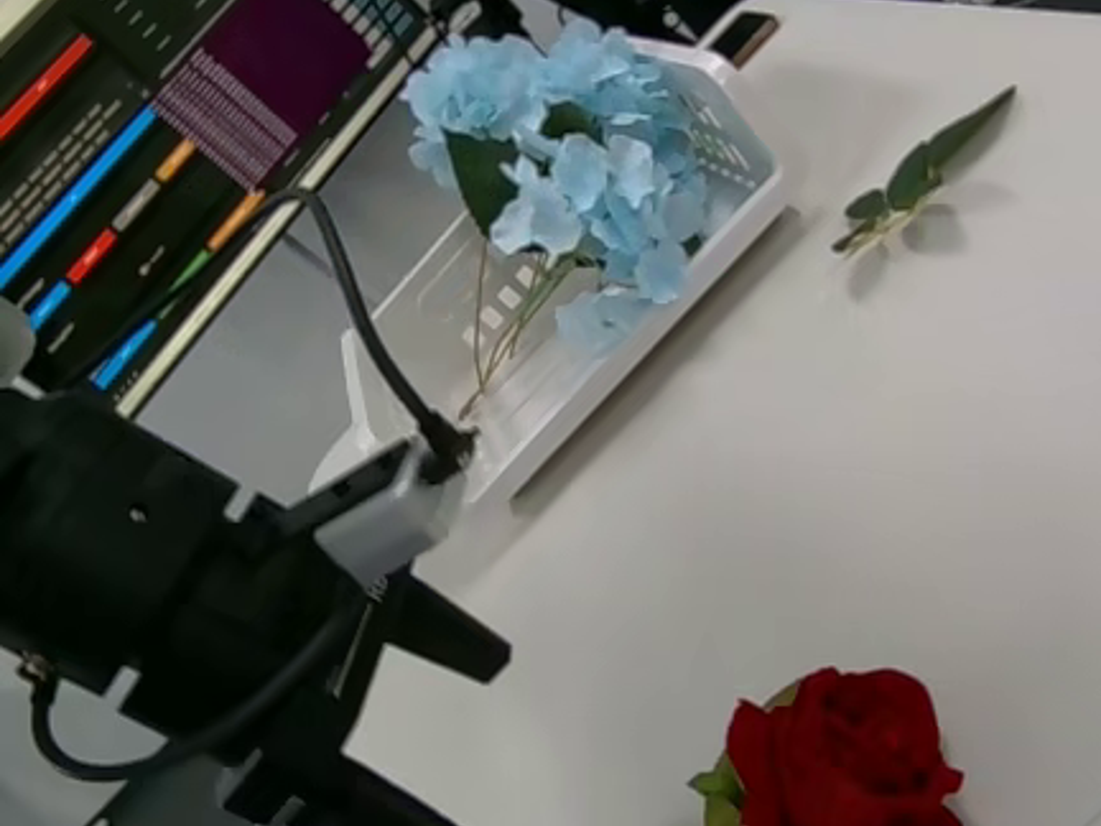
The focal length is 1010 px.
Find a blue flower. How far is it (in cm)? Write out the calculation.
Location: (546, 217)
Edges: (511, 204), (581, 227)
Apparent size = √((581 − 511)² + (227 − 204)²) = 74 px
Real size ≈ 5.0 cm
Distance from the camera = focal length × real size ÷ apparent size = 1010 × 5.0 ÷ 74 = 68.2 cm
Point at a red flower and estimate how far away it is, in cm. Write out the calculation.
Location: (847, 778)
Edges: (743, 807), (941, 757)
Apparent size = √((941 − 743)² + (807 − 757)²) = 204 px
Real size ≈ 7.2 cm
Distance from the camera = focal length × real size ÷ apparent size = 1010 × 7.2 ÷ 204 = 35.6 cm
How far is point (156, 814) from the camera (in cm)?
281.3
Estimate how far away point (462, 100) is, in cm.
73.5
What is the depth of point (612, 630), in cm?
58.3
